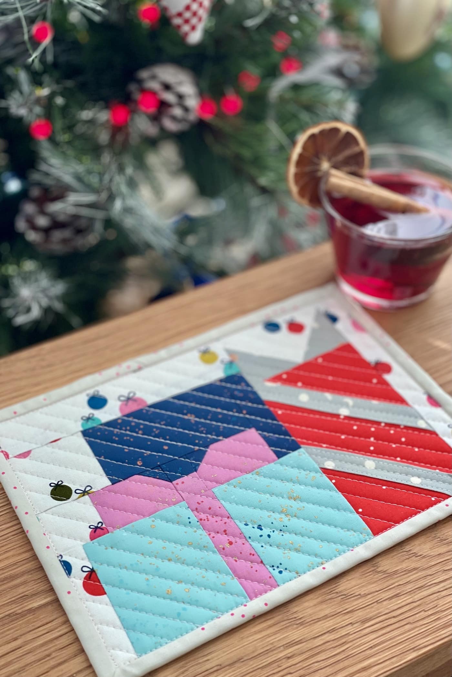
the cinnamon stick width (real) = 14 millimeters
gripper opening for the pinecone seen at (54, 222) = 61 millimeters
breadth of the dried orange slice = 60 millimeters
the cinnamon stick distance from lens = 625 millimeters
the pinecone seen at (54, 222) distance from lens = 705 millimeters
